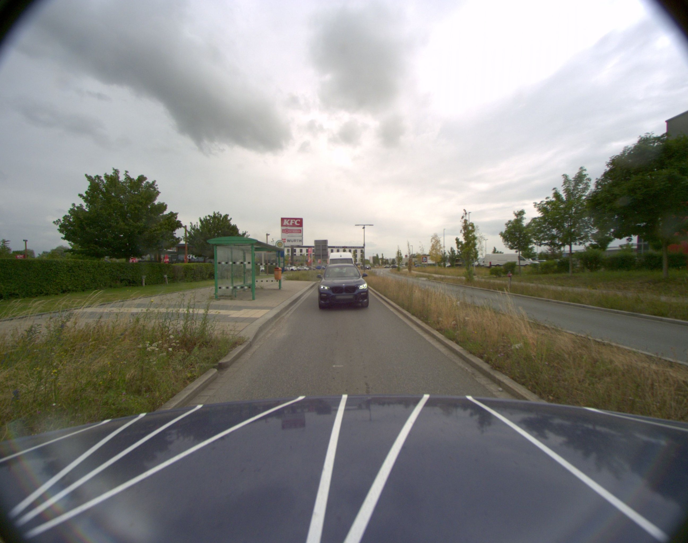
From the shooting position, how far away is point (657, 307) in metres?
8.10

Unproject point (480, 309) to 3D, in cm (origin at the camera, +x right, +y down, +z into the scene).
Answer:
(478, 123, 852)

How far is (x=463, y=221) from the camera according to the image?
65.8 feet

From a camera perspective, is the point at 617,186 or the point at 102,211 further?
the point at 617,186

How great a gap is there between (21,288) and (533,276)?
3236 cm

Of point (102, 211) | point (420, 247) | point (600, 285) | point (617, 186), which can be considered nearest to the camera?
point (102, 211)

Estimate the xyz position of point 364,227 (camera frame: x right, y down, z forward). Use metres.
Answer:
(2.62, -6.44, 33.35)

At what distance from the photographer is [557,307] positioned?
9.96m

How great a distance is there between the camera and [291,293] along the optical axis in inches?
519

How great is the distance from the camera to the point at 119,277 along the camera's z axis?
1249 centimetres

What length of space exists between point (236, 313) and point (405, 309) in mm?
5546

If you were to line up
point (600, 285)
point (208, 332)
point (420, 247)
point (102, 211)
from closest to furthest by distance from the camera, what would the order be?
point (208, 332)
point (102, 211)
point (600, 285)
point (420, 247)

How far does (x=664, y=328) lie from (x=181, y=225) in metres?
21.4

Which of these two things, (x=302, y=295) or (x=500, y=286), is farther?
(x=500, y=286)

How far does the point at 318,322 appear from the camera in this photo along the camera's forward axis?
7.41 meters

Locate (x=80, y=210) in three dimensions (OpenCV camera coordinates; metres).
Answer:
(-12.56, -3.01, 11.43)

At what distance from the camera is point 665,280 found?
1309 centimetres

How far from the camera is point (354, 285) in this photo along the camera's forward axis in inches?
328

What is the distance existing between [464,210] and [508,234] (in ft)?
24.0

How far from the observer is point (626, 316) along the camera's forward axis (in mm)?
7802

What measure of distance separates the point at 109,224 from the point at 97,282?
320cm

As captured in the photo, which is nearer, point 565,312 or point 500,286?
point 565,312

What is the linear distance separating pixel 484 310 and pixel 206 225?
913 inches
